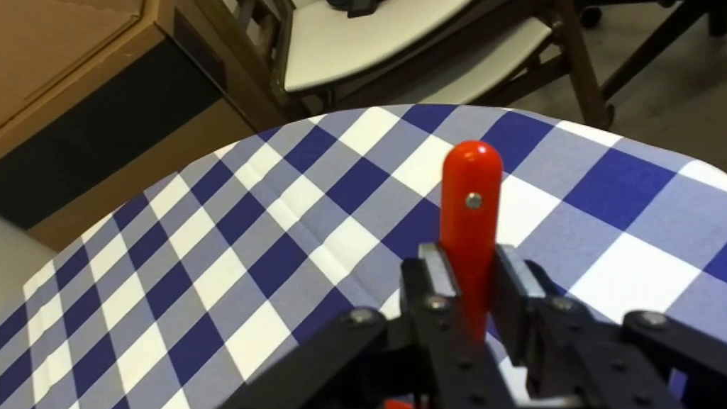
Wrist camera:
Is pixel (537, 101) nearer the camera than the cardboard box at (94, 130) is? no
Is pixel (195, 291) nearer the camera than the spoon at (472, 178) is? no
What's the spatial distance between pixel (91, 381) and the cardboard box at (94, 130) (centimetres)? 77.7 cm
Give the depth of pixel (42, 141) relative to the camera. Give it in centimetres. 107.0 cm
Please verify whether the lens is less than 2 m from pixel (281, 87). yes
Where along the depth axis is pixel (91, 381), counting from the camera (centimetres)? 43.8 cm
